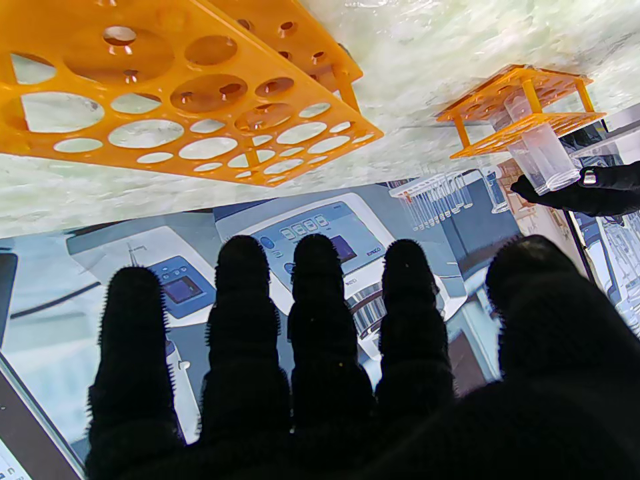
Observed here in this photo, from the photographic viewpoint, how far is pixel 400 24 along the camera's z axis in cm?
22.4

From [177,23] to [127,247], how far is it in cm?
54.2

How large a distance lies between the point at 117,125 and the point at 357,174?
0.475m

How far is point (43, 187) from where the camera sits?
0.950 ft

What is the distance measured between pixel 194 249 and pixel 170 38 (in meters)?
0.560

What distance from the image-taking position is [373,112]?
35.1 centimetres

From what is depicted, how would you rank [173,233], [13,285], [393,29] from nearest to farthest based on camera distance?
[393,29] < [13,285] < [173,233]

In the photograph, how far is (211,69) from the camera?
0.123 metres

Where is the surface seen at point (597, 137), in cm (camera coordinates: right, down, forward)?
(140.7, -52.3, 182.2)

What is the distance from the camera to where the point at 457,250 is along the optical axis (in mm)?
1167

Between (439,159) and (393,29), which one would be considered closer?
(393,29)

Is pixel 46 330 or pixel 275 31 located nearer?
pixel 275 31

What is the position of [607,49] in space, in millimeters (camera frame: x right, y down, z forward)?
(304, -201, 378)

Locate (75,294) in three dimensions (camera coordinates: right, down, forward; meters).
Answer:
(-0.345, 0.077, 0.515)

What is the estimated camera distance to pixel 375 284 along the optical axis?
33.49 inches

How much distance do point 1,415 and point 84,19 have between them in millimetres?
535

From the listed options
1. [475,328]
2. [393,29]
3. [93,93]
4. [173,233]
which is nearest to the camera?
[93,93]

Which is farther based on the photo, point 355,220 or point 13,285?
point 355,220

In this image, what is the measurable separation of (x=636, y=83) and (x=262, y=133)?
0.684m

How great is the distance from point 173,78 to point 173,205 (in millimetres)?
359

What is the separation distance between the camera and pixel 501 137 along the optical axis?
0.403 m

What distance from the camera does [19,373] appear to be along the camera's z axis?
45.1cm

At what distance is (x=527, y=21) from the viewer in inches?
10.53
